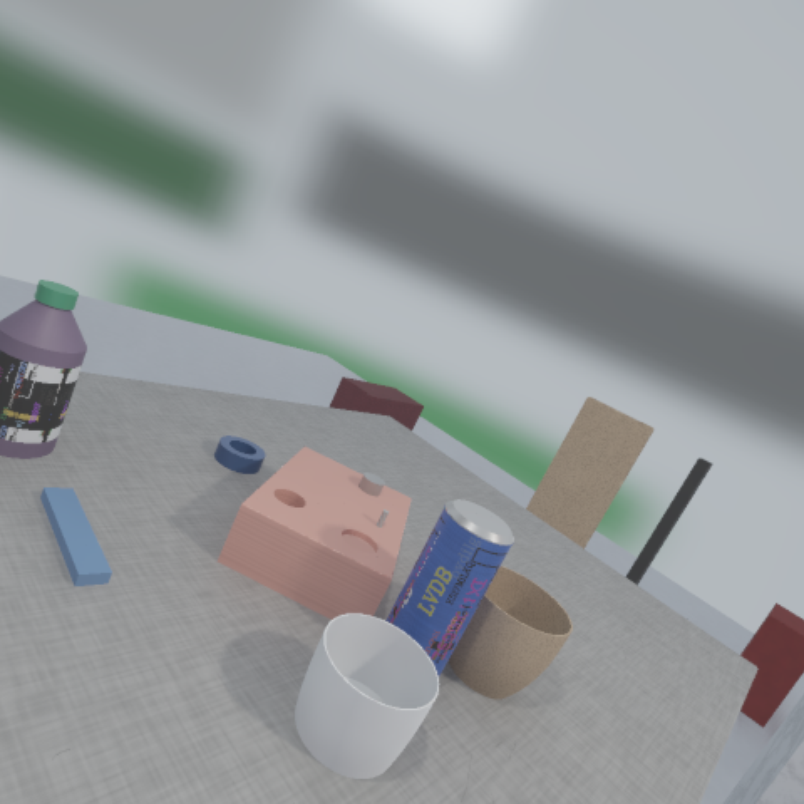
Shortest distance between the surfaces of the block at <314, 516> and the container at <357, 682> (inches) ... 2.3 inches
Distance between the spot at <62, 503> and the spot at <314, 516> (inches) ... 7.5 inches
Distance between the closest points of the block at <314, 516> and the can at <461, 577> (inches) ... 0.4 inches
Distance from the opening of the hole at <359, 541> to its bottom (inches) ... 0.2 inches
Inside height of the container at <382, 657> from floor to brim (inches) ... 1.8 inches
